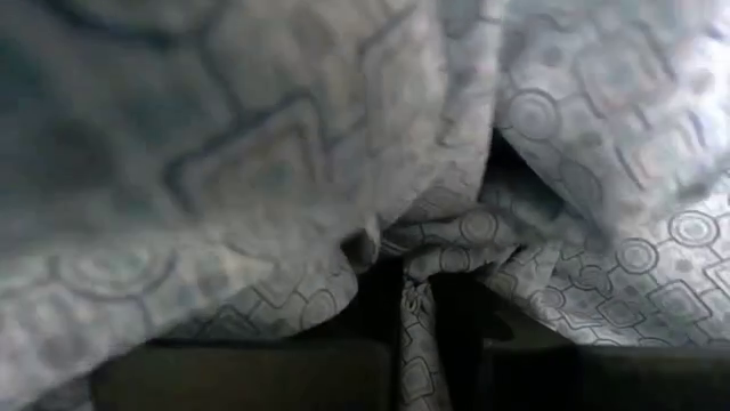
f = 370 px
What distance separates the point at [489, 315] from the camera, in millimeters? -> 67mm
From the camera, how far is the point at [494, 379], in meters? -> 0.053m
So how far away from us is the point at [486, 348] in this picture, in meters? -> 0.056m
